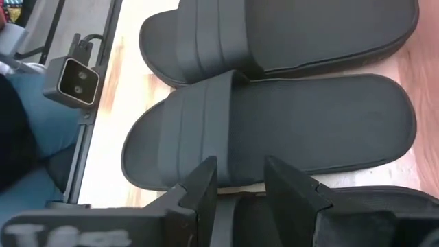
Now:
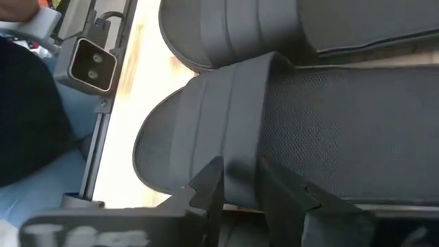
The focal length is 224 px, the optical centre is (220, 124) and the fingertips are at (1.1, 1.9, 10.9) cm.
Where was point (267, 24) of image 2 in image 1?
[227, 49]
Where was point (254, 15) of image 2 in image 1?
[217, 42]
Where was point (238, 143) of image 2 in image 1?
[214, 142]
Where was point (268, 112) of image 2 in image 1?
[233, 117]
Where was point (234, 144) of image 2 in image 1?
[211, 143]
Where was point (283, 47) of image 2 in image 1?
[239, 67]
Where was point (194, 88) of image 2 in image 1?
[174, 100]
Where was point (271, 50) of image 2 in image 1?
[232, 68]
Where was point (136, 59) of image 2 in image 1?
[117, 75]
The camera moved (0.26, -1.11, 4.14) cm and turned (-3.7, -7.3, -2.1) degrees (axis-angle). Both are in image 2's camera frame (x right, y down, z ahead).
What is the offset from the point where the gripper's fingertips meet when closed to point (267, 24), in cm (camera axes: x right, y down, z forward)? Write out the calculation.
In image 1: (227, 49)
Lens distortion: small
Without the rotation = (227, 49) rotated by (3.7, 7.3, 2.1) degrees = (260, 32)
Shift in y = 32 - 24 = 8 px, too small to triangulate
Depth by eye ≈ 13.3 cm
Right of the camera = (x - centre x) × depth / focal length = (267 - 220) × 13.3 / 224 = 2.8 cm
Down from the camera = (y - centre y) × depth / focal length = (24 - 124) × 13.3 / 224 = -5.9 cm
Offset = (right, down, depth) - fingertips = (2.8, -5.9, 13.3) - (1.1, 1.9, 10.9) = (1.7, -7.8, 2.4) cm
If I closed now, would that point be between the fingertips? no
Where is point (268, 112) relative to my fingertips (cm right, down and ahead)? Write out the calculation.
In image 1: (233, 117)
Lens distortion: small
Without the rotation = (233, 117) rotated by (3.7, 7.3, 2.1) degrees = (263, 103)
Shift in y = 103 - 112 = -9 px, too small to triangulate
Depth by eye ≈ 13.6 cm
Right of the camera = (x - centre x) × depth / focal length = (268 - 220) × 13.6 / 224 = 2.9 cm
Down from the camera = (y - centre y) × depth / focal length = (112 - 124) × 13.6 / 224 = -0.7 cm
Offset = (right, down, depth) - fingertips = (2.9, -0.7, 13.6) - (1.1, 1.9, 10.9) = (1.8, -2.6, 2.7) cm
If I closed now, would that point be between the fingertips? no
